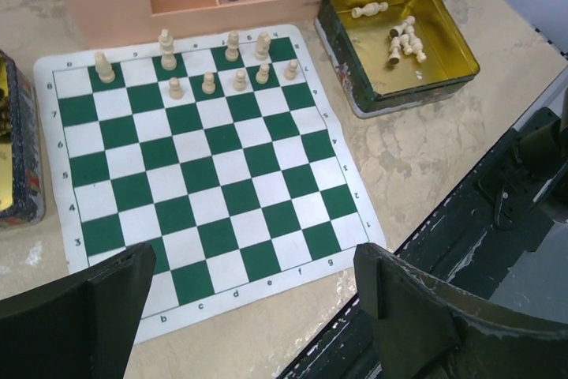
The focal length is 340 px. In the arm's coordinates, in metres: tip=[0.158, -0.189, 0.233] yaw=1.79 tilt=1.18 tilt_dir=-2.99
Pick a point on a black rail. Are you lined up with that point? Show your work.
Black rail: at (441, 260)
Where the gripper would land if lowered vertically: (231, 287)
Offset right in the image ≈ 0.247 m
Offset up in the image ≈ 0.035 m
Image right, in the arm's axes = (cos(yaw), sin(yaw)) = (cos(1.79), sin(1.79)) = (-0.217, 0.976)
Image up, in the arm's axes = (-sin(yaw), cos(yaw)) = (-0.976, -0.217)
Move = offset right × image right + offset up × image up = 0.247 × (-0.217, 0.976) + 0.035 × (-0.976, -0.217) = (-0.088, 0.233) m
Target = tip + move = (0.158, -0.189) + (-0.088, 0.233) = (0.070, 0.044) m
Length of the move = √((-0.088)² + 0.233²) = 0.249 m
Lined up (within 0.02 m)? 0.249 ≥ 0.02, so no
